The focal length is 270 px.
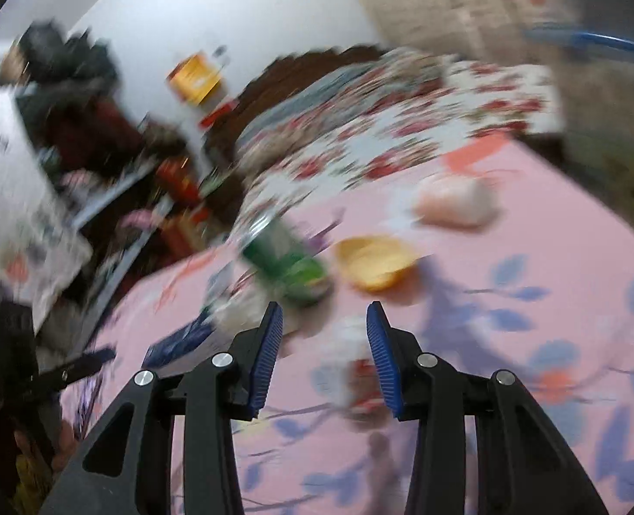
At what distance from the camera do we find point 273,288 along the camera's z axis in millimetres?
246

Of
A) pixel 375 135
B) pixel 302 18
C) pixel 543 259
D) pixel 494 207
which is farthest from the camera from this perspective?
pixel 302 18

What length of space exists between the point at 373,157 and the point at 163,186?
1789mm

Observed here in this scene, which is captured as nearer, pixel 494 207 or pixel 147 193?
pixel 494 207

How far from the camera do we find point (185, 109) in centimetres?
190.5

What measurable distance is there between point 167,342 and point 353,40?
8.347 feet

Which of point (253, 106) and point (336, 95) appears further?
point (253, 106)

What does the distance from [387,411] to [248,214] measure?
828 millimetres

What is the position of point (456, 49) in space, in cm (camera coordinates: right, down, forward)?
(83.7, -125.2, 108.1)

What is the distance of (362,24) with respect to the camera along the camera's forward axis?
5.457ft

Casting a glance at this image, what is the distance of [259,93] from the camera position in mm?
1913

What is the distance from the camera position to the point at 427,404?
6.3cm

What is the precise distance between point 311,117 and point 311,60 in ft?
2.935

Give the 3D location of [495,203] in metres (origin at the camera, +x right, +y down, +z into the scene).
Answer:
(0.209, -0.062, 0.259)

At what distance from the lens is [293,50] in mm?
1773

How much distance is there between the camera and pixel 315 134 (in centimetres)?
130.9

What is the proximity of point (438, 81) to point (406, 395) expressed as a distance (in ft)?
4.966

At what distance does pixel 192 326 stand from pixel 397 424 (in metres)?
0.221

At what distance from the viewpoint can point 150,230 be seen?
1.499m

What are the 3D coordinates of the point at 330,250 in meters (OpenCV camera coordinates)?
(0.018, -0.009, 0.354)

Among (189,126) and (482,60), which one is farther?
(189,126)

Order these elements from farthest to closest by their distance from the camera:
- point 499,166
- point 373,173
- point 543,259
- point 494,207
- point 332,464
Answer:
point 373,173, point 499,166, point 494,207, point 543,259, point 332,464

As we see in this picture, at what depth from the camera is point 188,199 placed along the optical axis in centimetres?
191.9
